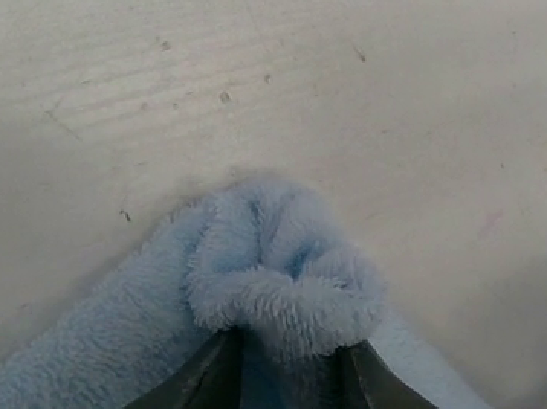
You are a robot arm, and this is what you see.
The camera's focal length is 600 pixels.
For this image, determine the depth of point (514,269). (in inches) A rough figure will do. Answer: 8
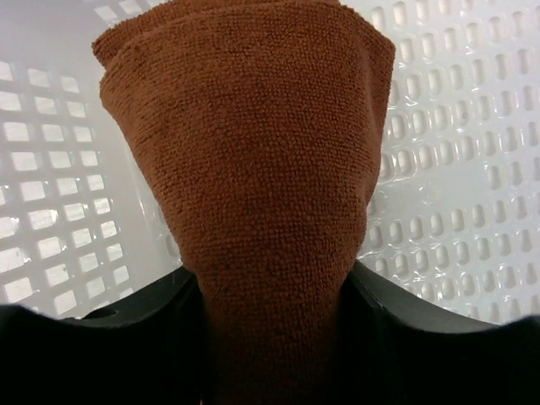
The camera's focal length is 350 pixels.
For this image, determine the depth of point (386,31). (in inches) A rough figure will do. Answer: 6
